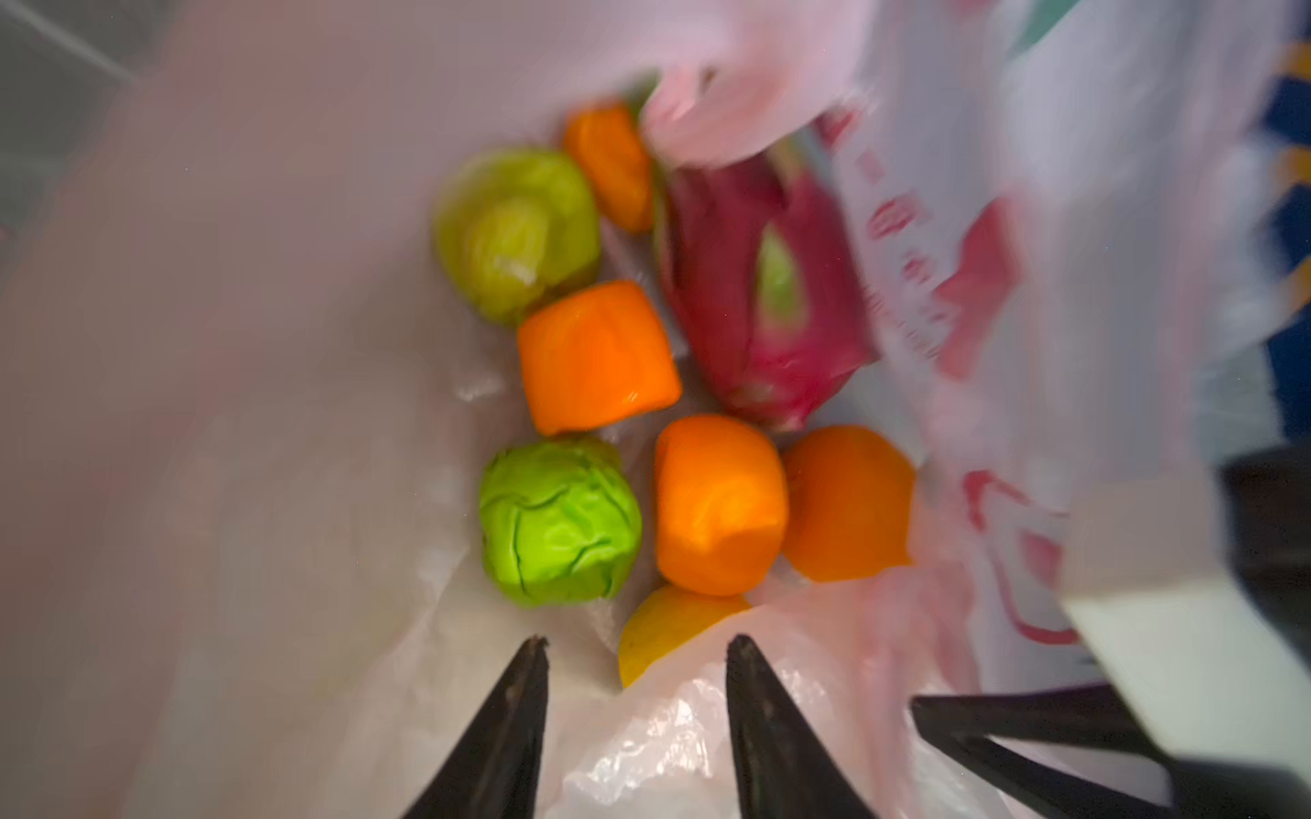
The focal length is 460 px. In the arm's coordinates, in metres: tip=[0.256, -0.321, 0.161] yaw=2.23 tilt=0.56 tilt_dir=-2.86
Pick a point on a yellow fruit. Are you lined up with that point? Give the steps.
Yellow fruit: at (676, 612)
Where the gripper would land: (583, 554)
Offset right in the image ~ 0.042 m
Offset up in the image ~ -0.029 m
Image right, in the arm's axes = (cos(yaw), sin(yaw)) = (cos(2.23), sin(2.23)) = (-0.612, 0.790)
Image up, in the arm's axes = (-sin(yaw), cos(yaw)) = (-0.790, -0.612)
Move = offset right * image right + offset up * image up = 0.042 * (-0.612, 0.790) + (-0.029) * (-0.790, -0.612) = (-0.003, 0.051) m
Goal = tip + move = (0.256, -0.321) + (-0.003, 0.051) = (0.253, -0.270) m
Length of the move = sqrt((-0.003)**2 + 0.051**2) = 0.051 m
Lined up (within 0.02 m)? 0.051 >= 0.02, so no
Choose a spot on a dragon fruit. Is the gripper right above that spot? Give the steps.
Dragon fruit: at (758, 274)
Where the gripper would land: (583, 554)
Offset right in the image ~ 0.060 m
Offset up in the image ~ 0.098 m
Image right, in the arm's axes = (cos(yaw), sin(yaw)) = (cos(2.23), sin(2.23)) = (-0.612, 0.790)
Image up, in the arm's axes = (-sin(yaw), cos(yaw)) = (-0.790, -0.612)
Move = offset right * image right + offset up * image up = 0.060 * (-0.612, 0.790) + 0.098 * (-0.790, -0.612) = (-0.114, -0.013) m
Goal = tip + move = (0.256, -0.321) + (-0.114, -0.013) = (0.142, -0.334) m
Length of the move = sqrt((-0.114)**2 + (-0.013)**2) = 0.115 m
Lined up (within 0.02 m)? 0.115 >= 0.02, so no
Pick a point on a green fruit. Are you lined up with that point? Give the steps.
Green fruit: at (557, 504)
Where the gripper would land: (583, 554)
Offset right in the image ~ -0.010 m
Offset up in the image ~ 0.018 m
Image right, in the arm's axes = (cos(yaw), sin(yaw)) = (cos(2.23), sin(2.23)) = (-0.612, 0.790)
Image up, in the arm's axes = (-sin(yaw), cos(yaw)) = (-0.790, -0.612)
Move = offset right * image right + offset up * image up = -0.010 * (-0.612, 0.790) + 0.018 * (-0.790, -0.612) = (-0.008, -0.019) m
Goal = tip + move = (0.256, -0.321) + (-0.008, -0.019) = (0.248, -0.340) m
Length of the move = sqrt((-0.008)**2 + (-0.019)**2) = 0.021 m
Lined up (within 0.02 m)? 0.021 >= 0.02, so no
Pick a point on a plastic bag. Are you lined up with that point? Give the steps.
Plastic bag: at (261, 405)
Where the gripper would land: (583, 554)
Offset right in the image ~ -0.138 m
Offset up in the image ~ 0.055 m
Image right, in the arm's axes = (cos(yaw), sin(yaw)) = (cos(2.23), sin(2.23)) = (-0.612, 0.790)
Image up, in the arm's axes = (-sin(yaw), cos(yaw)) = (-0.790, -0.612)
Move = offset right * image right + offset up * image up = -0.138 * (-0.612, 0.790) + 0.055 * (-0.790, -0.612) = (0.041, -0.143) m
Goal = tip + move = (0.256, -0.321) + (0.041, -0.143) = (0.297, -0.464) m
Length of the move = sqrt(0.041**2 + (-0.143)**2) = 0.149 m
Lined up (within 0.02 m)? 0.149 >= 0.02, so no
